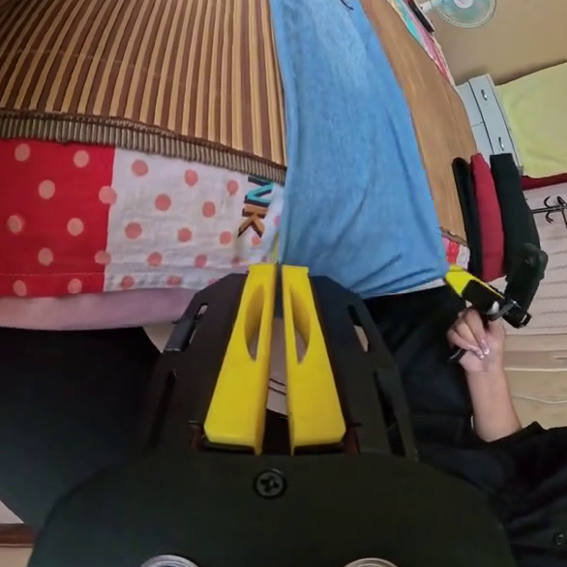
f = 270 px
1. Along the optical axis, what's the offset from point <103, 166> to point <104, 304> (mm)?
36
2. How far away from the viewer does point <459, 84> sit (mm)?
1914
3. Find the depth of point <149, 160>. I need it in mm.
156
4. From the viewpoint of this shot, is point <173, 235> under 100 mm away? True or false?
False.
